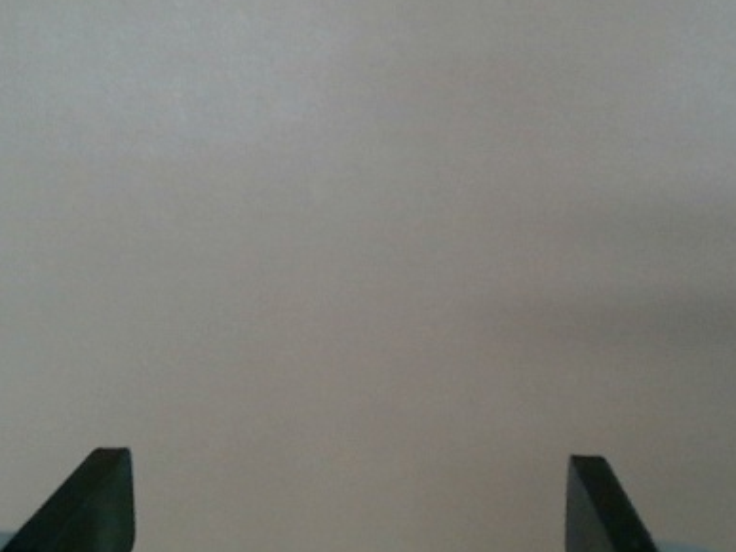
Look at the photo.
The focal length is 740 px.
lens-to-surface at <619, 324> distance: 64.2 cm
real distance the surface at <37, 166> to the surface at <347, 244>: 28.3 cm
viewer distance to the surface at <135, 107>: 63.8 cm
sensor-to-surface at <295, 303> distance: 66.0 cm
